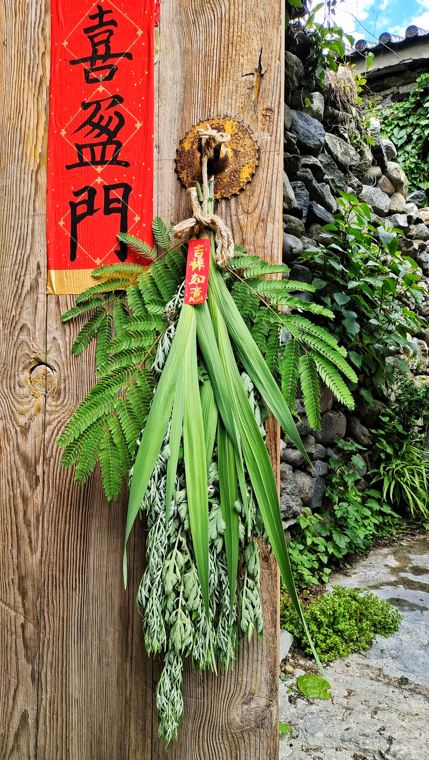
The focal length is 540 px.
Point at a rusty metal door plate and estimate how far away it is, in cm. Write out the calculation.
Location: (224, 161)
Edges: (176, 163), (258, 152)
Size in pixels = √((258 - 176)² + (163 - 152)²) = 83 px
Actual size ≈ 10.5 cm
Depth = focal length × actual size / size in pixels = 540 × 10.5 / 83 = 68.3 cm
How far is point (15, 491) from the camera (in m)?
0.758
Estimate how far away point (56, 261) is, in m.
0.755
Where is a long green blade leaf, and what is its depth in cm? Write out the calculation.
Location: (257, 467)
Edges: (211, 297), (324, 677)
Size in pixels = √((324 - 211)² + (677 - 297)²) = 396 px
Actual size ≈ 41.4 cm
Depth = focal length × actual size / size in pixels = 540 × 41.4 / 396 = 56.5 cm
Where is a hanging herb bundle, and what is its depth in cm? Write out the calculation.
Location: (199, 432)
Edges: (172, 737), (204, 135)
Size in pixels = √((204 - 172)² + (737 - 135)²) = 603 px
Actual size ≈ 65.8 cm
Depth = focal length × actual size / size in pixels = 540 × 65.8 / 603 = 58.9 cm
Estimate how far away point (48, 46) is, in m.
0.768
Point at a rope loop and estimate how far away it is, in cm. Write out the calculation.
Location: (203, 214)
Edges: (206, 124), (220, 265)
Size in pixels = √((220 - 206)² + (265 - 124)²) = 142 px
Actual size ≈ 16.4 cm
Depth = focal length × actual size / size in pixels = 540 × 16.4 / 142 = 62.4 cm
